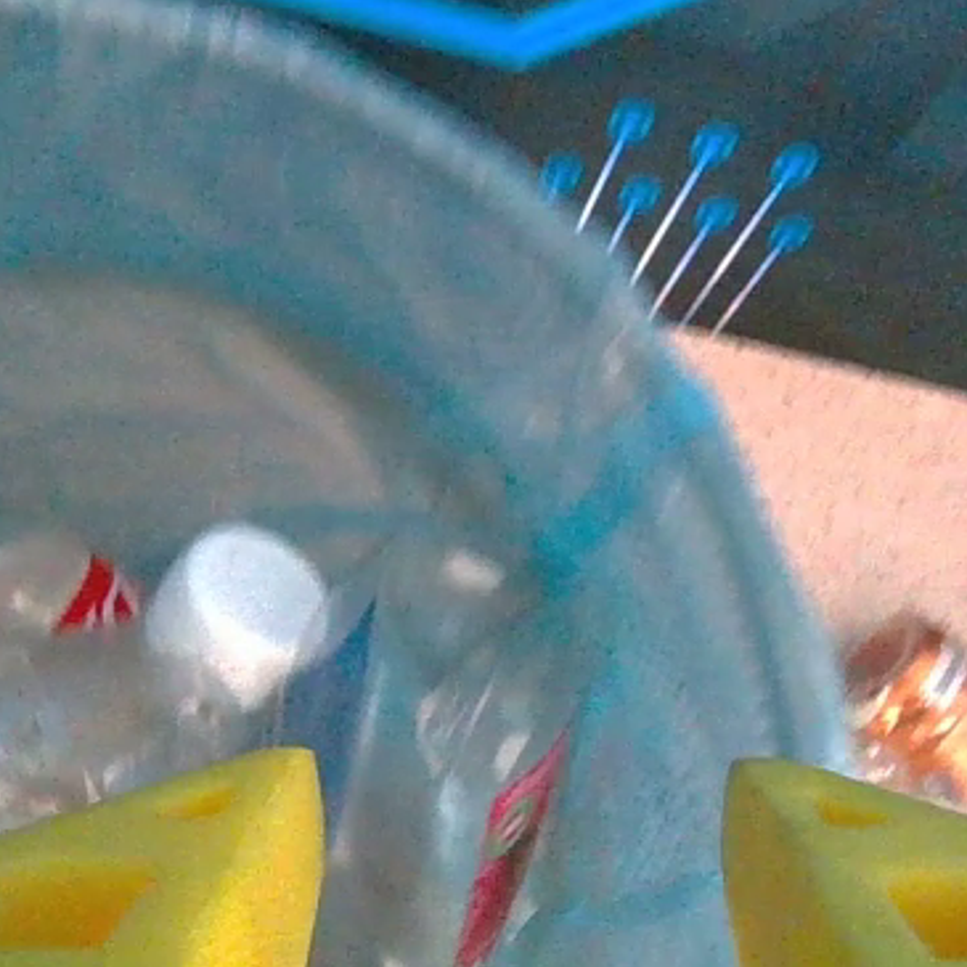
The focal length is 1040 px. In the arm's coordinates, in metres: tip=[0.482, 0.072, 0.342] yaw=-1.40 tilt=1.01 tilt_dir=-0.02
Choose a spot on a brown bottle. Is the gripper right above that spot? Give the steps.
Brown bottle: pixel (949, 735)
Spot straight below the gripper: (273, 949)
Error right in the image ≈ 0.256 m
Error up in the image ≈ 0.080 m
Image right, in the arm's axes = (cos(yaw), sin(yaw)) = (cos(-1.40), sin(-1.40)) = (0.170, -0.985)
Image up, in the arm's axes = (-sin(yaw), cos(yaw)) = (0.985, 0.170)
Move = error right * image right + error up * image up = 0.256 * (0.170, -0.985) + 0.080 * (0.985, 0.170) = (0.122, -0.239) m
New position = tip + move = (0.482, 0.072) + (0.122, -0.239) = (0.604, -0.167) m
Length of the move = sqrt(0.122^2 + (-0.239)^2) = 0.268 m
Lined up (within 0.02 m)? 0.268 >= 0.02, so no
